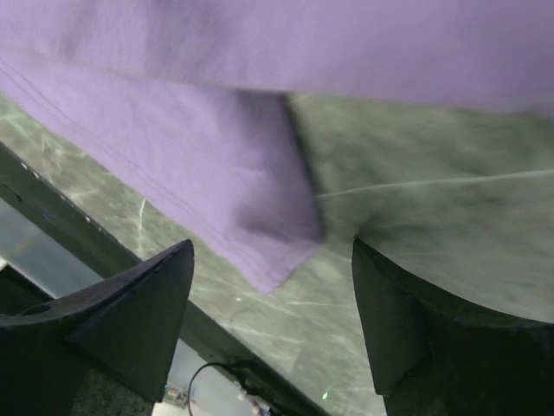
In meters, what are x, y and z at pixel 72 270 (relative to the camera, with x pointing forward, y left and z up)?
(0.438, 0.275, -0.084)

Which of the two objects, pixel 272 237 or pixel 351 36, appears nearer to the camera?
pixel 351 36

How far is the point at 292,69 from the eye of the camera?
0.309 ft

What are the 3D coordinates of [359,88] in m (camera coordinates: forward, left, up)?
(0.092, -0.021, 0.032)

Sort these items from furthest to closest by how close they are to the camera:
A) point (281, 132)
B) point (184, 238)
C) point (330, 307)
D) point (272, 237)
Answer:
point (184, 238) → point (330, 307) → point (272, 237) → point (281, 132)

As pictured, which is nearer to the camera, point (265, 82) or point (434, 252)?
point (265, 82)

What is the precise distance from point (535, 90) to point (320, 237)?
96 mm

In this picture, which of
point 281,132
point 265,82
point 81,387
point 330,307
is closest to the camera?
point 81,387

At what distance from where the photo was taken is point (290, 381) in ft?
1.06

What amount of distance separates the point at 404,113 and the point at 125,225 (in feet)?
0.75

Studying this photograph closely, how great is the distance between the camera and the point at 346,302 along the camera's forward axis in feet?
0.60

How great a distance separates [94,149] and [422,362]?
0.20 metres

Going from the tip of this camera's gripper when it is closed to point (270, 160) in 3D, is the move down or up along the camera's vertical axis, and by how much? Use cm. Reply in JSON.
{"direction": "up", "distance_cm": 3.6}

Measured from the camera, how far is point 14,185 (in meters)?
0.31

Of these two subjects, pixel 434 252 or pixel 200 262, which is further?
pixel 200 262

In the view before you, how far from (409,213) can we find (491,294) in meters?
0.05

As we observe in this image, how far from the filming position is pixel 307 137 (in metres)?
0.12

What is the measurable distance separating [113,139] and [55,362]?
14.6 cm

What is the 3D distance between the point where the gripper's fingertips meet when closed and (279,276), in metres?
0.05

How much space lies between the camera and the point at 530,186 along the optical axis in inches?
3.85

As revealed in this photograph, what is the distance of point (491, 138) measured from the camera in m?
0.09

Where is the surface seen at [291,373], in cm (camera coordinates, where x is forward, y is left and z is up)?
(30.5, -0.7, -15.0)

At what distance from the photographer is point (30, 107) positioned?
194 mm

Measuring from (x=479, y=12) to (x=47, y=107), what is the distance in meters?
0.21

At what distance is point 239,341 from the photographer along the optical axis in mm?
316

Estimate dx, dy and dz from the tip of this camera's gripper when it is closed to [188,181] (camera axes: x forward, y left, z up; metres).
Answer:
(0.027, 0.044, 0.031)

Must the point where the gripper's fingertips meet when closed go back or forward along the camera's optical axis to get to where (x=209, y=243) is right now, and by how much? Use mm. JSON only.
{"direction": "forward", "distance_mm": 57}
